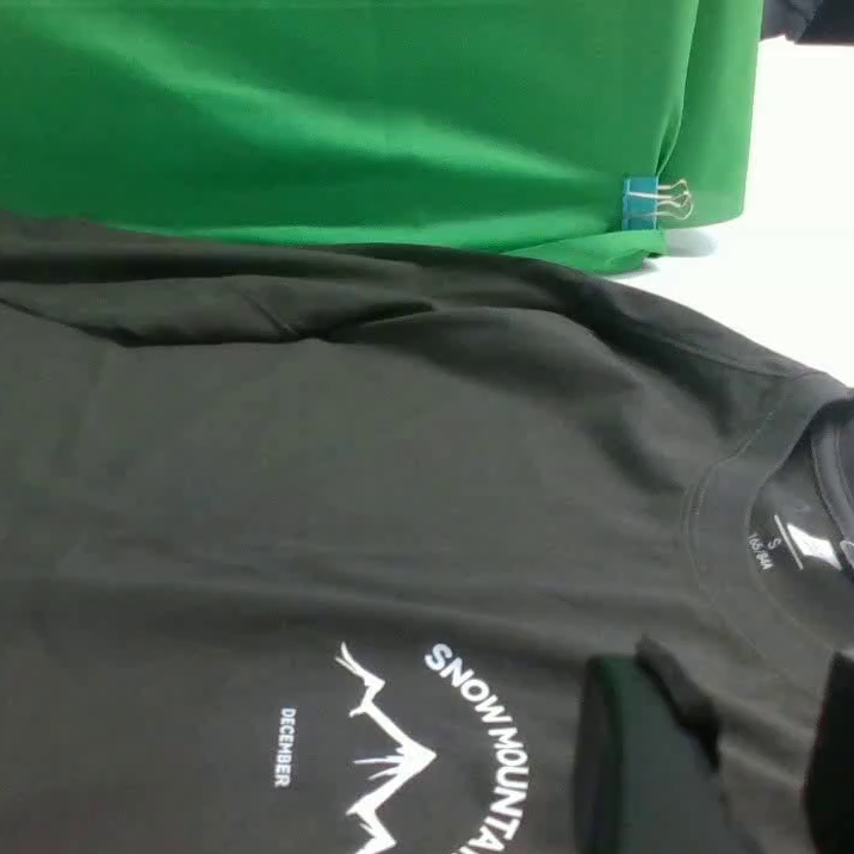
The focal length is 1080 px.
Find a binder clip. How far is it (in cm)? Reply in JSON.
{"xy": [658, 204], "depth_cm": 65.5}
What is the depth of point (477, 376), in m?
0.523
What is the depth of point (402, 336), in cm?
55.3
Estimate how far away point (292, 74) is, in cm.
63.2
